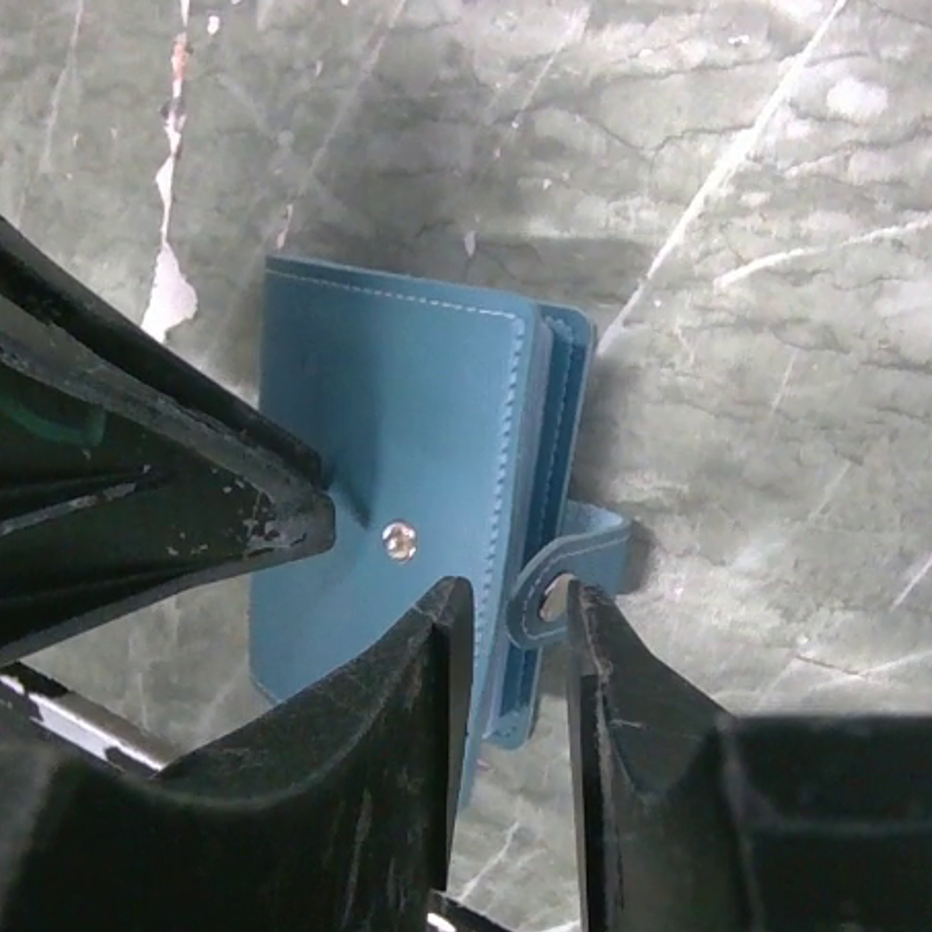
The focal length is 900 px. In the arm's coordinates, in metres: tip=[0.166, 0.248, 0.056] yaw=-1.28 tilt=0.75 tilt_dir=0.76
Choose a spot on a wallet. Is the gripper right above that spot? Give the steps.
Wallet: at (424, 375)
Spot straight below the gripper: (598, 544)
Offset right in the picture: about -0.031 m
Offset up in the picture: about 0.034 m
Picture right, in the arm's axes = (cos(yaw), sin(yaw)) = (cos(-1.28), sin(-1.28)) = (0.287, -0.958)
Picture up, in the arm's axes = (-sin(yaw), cos(yaw)) = (0.958, 0.287)
Move = offset right * picture right + offset up * picture up = -0.031 * (0.287, -0.958) + 0.034 * (0.958, 0.287) = (0.024, 0.039) m
Goal = tip + move = (0.166, 0.248) + (0.024, 0.039) = (0.190, 0.287) m
Length of the move = sqrt(0.024^2 + 0.039^2) = 0.046 m
Lined up (within 0.02 m)? 0.046 >= 0.02, so no
